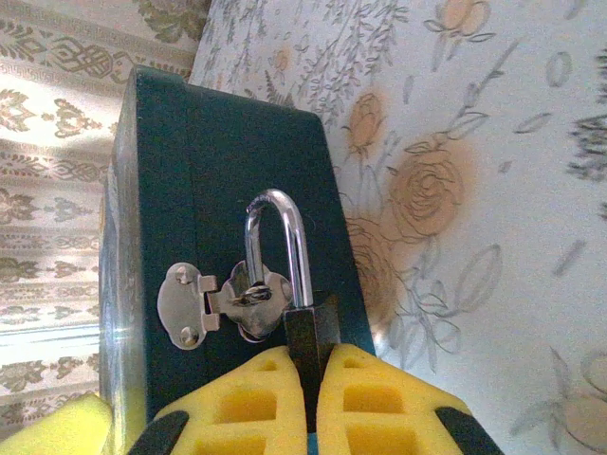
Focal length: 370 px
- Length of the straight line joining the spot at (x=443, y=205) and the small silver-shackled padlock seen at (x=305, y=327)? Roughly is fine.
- 5 centimetres.
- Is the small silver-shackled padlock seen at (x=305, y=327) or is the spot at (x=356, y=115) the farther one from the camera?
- The spot at (x=356, y=115).
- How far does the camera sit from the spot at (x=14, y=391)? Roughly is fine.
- 62 centimetres.
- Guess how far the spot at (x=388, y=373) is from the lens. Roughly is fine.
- 8 centimetres.
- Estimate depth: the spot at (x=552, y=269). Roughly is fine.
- 8 centimetres.
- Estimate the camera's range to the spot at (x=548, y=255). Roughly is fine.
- 8 centimetres.
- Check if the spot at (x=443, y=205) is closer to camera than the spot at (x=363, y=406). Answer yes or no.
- No.
